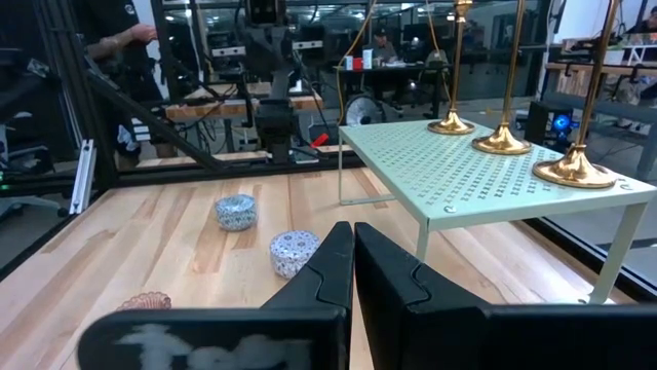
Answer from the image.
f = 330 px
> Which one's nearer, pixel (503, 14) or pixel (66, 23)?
pixel (66, 23)
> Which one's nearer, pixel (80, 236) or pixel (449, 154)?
pixel (449, 154)
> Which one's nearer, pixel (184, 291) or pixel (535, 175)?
pixel (535, 175)
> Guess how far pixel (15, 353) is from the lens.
32.0 centimeters
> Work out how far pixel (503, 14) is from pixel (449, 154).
497.8 centimeters
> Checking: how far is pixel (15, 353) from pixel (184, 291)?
15.4 centimeters
